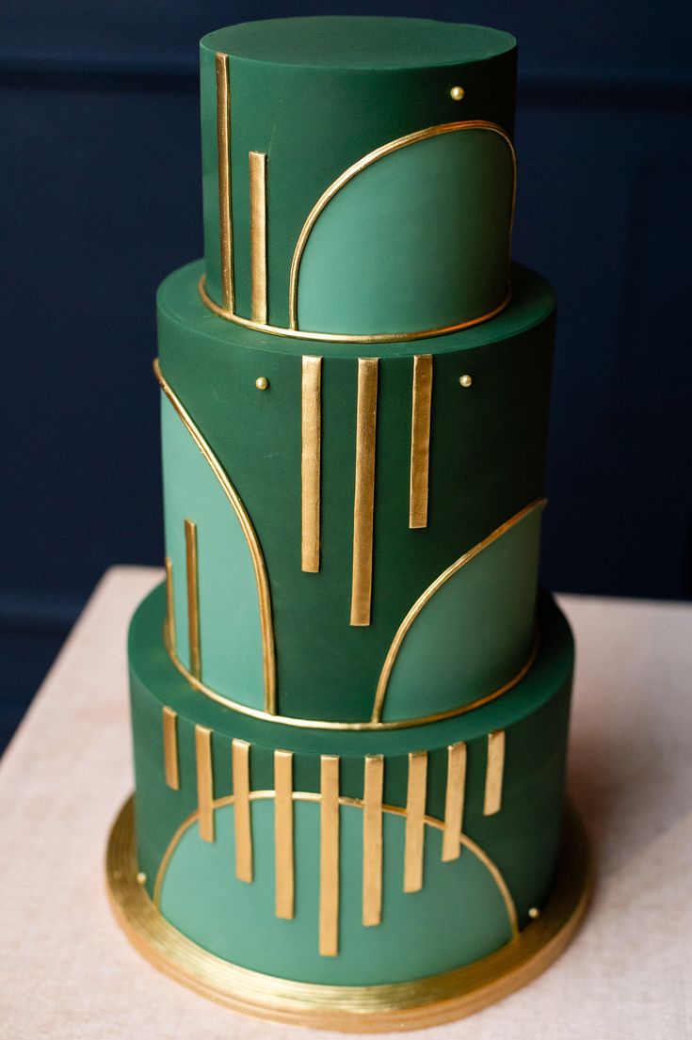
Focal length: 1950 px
1. For the log: distance between the bottom tier of cake at (347, 838) and the green fondant cake at (349, 549)? Report lengths in cm. Round it.
16 cm
2. I need to know if the bottom tier of cake at (347, 838) is closer than 50 cm to the camera. Return a boolean.
false
3. camera to the surface at (296, 623) distance pls
Report lengths in cm. Round it.
101 cm
4. How far is it from the middle tier of cake at (353, 511) over to the gold cake board at (352, 998)? Report lengths in cm. Round it.
28 cm
5. How distant is the surface at (296, 623) from the surface at (26, 7)? Report lengths in cm. Round it.
61 cm
6. how far is the surface at (283, 387) from the surface at (113, 863) in real life
Report lengths in cm. Round it.
36 cm
7. From the viewpoint of this shot, is the middle tier of cake at (353, 511) under 41 cm away? Return a boolean.
false
